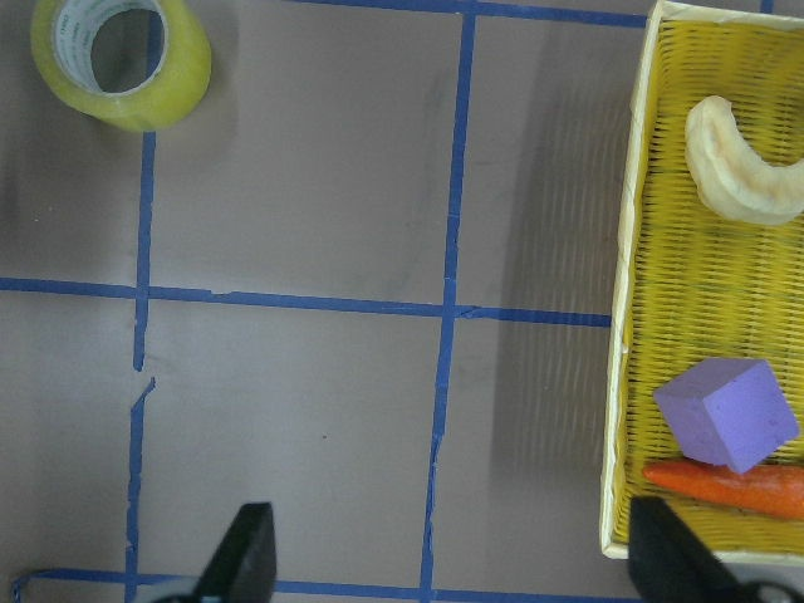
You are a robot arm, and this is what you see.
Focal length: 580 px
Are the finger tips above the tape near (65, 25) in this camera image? no
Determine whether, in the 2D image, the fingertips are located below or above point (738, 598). above
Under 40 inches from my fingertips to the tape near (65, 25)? yes
